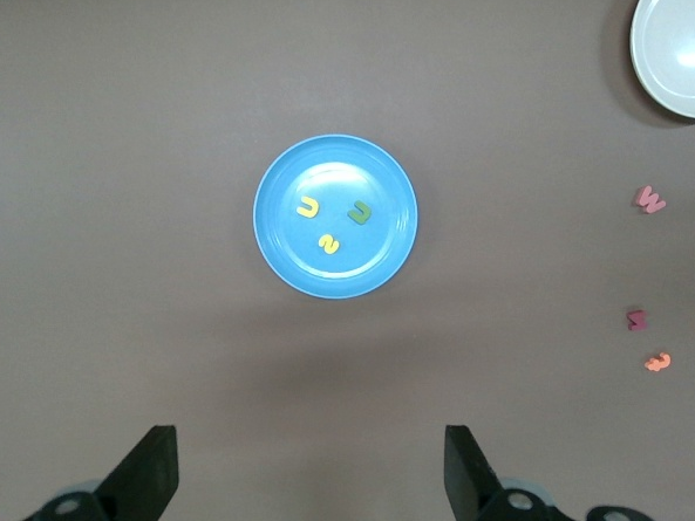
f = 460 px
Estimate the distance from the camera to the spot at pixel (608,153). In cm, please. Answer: 57.2 centimetres
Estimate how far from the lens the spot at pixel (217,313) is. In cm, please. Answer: 58.3 centimetres
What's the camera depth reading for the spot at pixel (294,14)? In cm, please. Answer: 53.6 centimetres
